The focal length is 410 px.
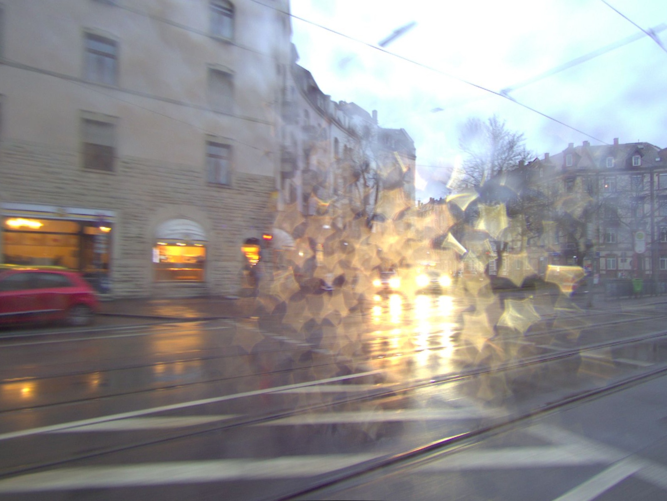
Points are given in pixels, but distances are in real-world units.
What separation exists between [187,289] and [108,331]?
3.51 m

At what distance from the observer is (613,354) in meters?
15.8

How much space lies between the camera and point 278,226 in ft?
83.6

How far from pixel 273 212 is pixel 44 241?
36.8ft

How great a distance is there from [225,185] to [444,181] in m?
17.9

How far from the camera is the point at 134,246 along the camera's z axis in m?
17.7

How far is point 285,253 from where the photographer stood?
28360mm

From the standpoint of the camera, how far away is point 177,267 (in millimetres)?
21275

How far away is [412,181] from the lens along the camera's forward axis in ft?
176

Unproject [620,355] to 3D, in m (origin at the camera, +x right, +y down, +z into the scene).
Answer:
(11.11, 3.88, 15.61)

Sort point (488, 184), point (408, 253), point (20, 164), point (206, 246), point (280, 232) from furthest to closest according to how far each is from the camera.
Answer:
point (408, 253) → point (488, 184) → point (280, 232) → point (206, 246) → point (20, 164)

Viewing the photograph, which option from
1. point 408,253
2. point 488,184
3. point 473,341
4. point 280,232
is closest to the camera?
point 280,232

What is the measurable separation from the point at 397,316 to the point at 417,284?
52.3 ft

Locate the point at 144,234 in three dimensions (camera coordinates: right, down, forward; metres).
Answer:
(-8.18, -0.68, 17.97)

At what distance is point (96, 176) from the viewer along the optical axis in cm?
1702

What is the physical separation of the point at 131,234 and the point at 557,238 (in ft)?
59.4

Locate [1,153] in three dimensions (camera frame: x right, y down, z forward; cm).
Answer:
(-1221, -343, 1536)

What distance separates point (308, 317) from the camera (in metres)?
12.4

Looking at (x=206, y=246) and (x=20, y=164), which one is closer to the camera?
(x=20, y=164)

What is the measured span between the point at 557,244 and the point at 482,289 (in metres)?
10.5

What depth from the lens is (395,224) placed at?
51.2 meters

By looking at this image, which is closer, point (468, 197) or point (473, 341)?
point (473, 341)
